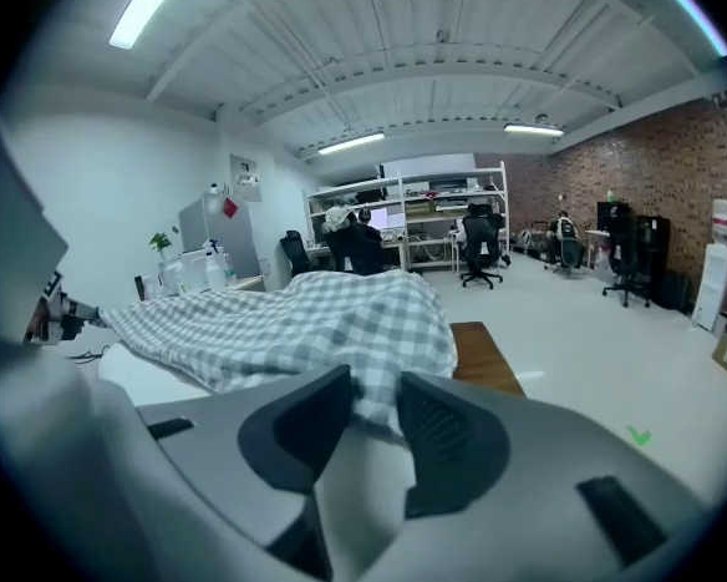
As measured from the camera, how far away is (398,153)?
10.519 ft

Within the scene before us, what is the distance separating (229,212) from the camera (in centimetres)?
144.6

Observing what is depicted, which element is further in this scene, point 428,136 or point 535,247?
point 535,247

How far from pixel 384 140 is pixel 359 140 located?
107.4 centimetres

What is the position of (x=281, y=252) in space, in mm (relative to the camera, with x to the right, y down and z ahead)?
(-1227, -567, 2657)

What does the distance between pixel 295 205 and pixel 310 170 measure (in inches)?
47.32

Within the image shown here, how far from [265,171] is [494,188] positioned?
3.925m

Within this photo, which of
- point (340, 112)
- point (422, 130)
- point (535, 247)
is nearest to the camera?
point (340, 112)

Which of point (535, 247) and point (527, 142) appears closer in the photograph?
point (527, 142)

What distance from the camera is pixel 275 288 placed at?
8.234ft

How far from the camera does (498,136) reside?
2.494 metres

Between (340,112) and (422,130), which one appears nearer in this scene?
(340,112)

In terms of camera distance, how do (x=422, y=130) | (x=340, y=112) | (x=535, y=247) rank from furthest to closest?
(x=535, y=247) > (x=422, y=130) > (x=340, y=112)

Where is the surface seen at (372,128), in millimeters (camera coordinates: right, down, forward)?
(127, -2993, 2760)

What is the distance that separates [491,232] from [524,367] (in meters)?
1.735

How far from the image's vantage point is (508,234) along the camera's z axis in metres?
2.711

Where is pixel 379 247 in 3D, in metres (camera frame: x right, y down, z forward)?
(0.179, -0.507, 2.120)

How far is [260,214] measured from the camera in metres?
2.219

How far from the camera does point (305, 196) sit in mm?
3491

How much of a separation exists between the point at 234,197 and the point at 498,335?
105.89 inches

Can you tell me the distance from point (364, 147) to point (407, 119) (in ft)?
3.712

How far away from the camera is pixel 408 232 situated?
3.434 m

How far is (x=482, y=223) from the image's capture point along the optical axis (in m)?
2.017
